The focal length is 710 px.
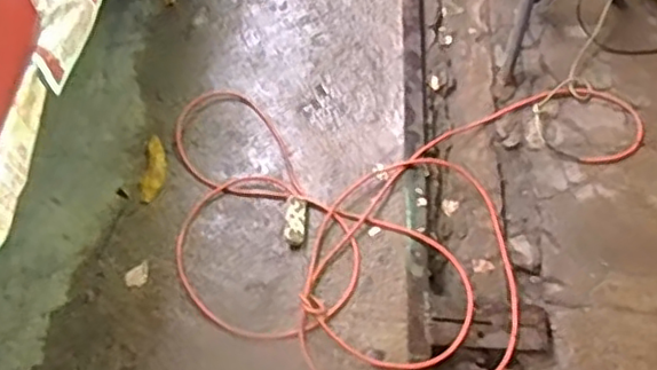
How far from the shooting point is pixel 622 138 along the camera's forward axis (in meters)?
1.74

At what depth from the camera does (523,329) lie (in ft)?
4.96

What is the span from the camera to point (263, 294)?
1551 millimetres

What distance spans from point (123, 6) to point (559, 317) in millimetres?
1435

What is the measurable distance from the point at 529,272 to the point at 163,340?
0.82 m

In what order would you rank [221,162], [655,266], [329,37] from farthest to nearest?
[329,37] → [221,162] → [655,266]

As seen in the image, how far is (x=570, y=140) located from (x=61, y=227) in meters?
1.25

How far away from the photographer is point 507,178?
68.70 inches

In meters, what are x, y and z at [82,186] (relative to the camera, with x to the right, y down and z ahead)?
(-0.604, 0.003, 1.761)

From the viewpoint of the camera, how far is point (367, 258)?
158.0 cm

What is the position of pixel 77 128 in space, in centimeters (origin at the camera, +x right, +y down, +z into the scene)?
(-64.6, -14.4, 184.0)

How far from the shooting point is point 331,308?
1537 mm

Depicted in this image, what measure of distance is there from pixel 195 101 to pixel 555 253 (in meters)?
0.97

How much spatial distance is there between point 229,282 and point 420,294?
1.387ft

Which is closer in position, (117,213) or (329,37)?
(117,213)

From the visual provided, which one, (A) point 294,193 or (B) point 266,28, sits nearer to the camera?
(A) point 294,193

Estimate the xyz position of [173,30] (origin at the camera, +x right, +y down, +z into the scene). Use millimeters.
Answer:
(-445, -443, 2051)

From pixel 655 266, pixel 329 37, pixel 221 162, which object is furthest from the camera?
pixel 329 37

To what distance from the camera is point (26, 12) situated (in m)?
1.52

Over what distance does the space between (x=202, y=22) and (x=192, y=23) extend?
26 mm

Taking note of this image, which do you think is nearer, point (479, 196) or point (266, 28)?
point (479, 196)

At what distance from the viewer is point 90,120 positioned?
73.24 inches

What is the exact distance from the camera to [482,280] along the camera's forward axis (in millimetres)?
1610
